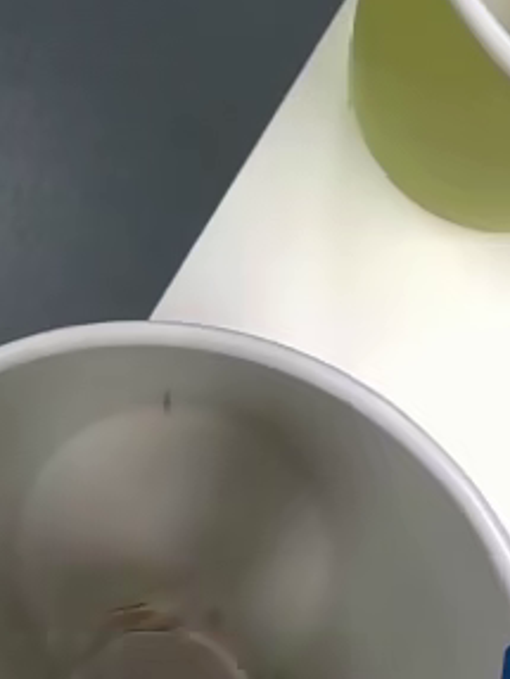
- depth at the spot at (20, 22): 114.6 cm
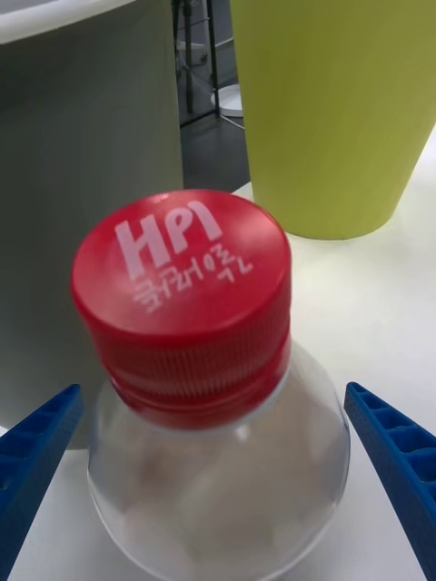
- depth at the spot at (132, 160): 12.0 cm
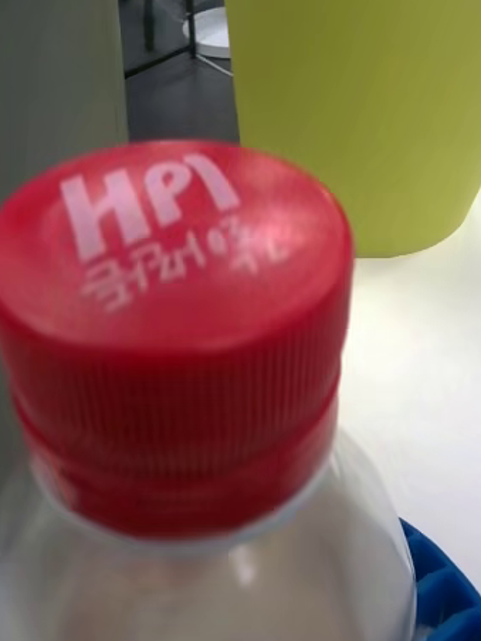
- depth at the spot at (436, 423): 27.7 cm
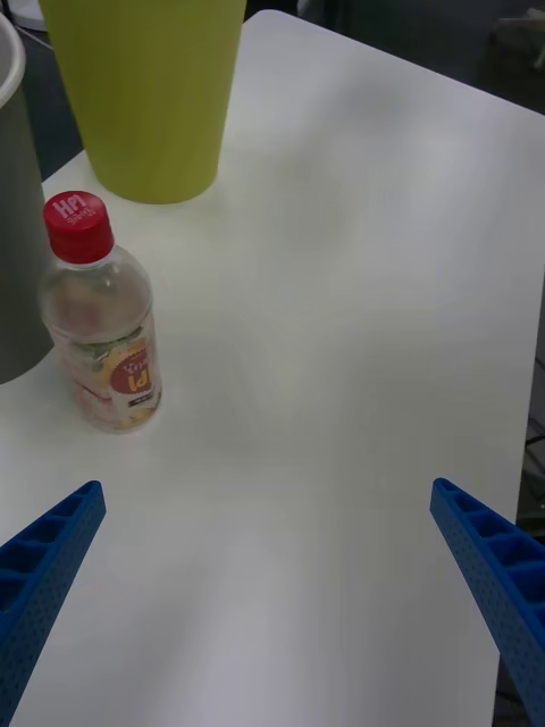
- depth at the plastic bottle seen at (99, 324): 25.5 cm
